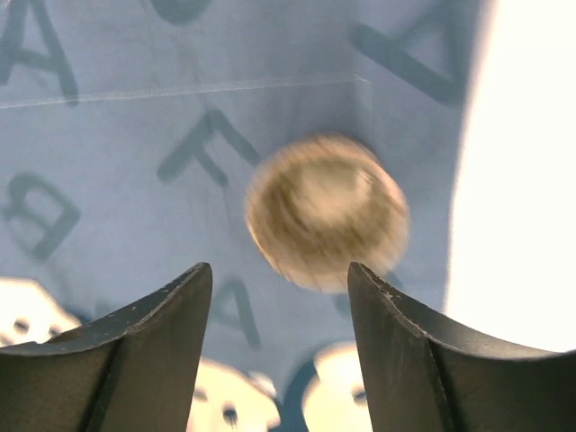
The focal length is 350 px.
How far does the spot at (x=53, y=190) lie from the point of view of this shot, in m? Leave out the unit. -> 0.219
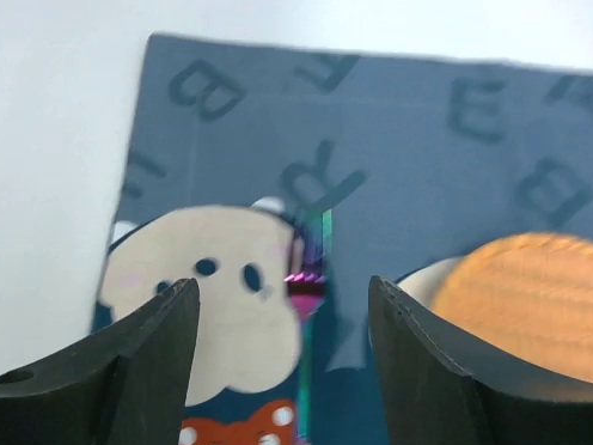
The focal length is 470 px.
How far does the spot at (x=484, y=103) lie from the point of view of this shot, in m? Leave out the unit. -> 0.378
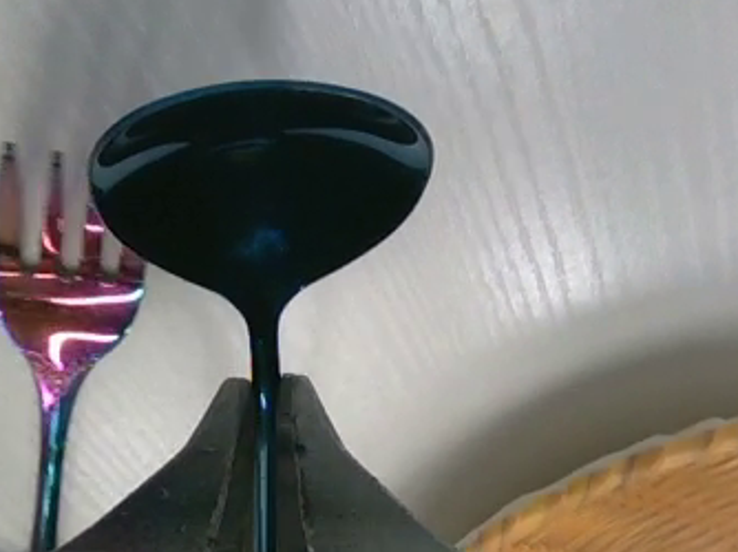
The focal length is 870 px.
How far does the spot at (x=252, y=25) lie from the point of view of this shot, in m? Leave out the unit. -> 0.131
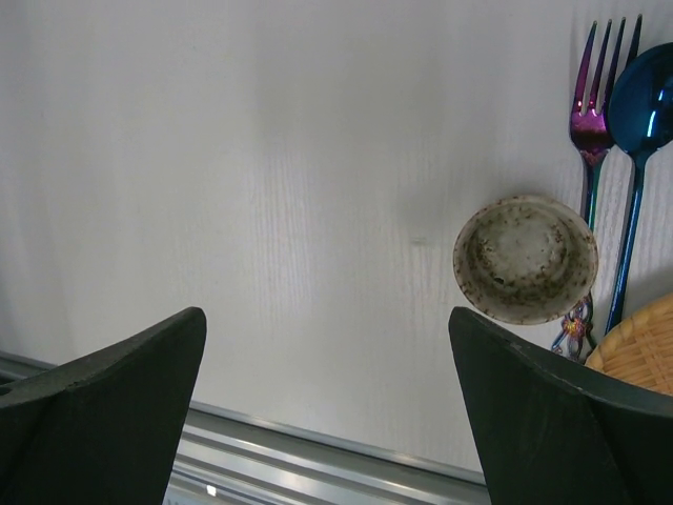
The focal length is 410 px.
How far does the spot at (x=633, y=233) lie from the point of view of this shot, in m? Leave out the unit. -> 0.228
